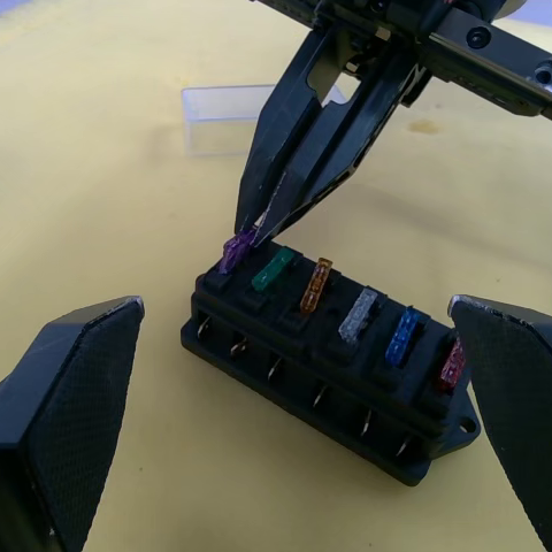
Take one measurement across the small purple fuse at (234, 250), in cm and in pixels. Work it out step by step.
True size ≈ 2.1 cm
Endpoints: (218, 268), (256, 226)
Size in pixels = √((256 - 218)² + (268 - 226)²) = 57 px
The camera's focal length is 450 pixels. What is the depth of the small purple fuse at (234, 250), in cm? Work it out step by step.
Depth = focal length × true size / size in pixels = 450 × 2.1 / 57 = 16.6 cm
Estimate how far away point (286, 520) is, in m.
0.133
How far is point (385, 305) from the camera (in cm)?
15.5
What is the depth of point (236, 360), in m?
0.163
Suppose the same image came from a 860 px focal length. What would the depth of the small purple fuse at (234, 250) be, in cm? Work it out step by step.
Depth = focal length × true size / size in pixels = 860 × 2.1 / 57 = 31.7 cm
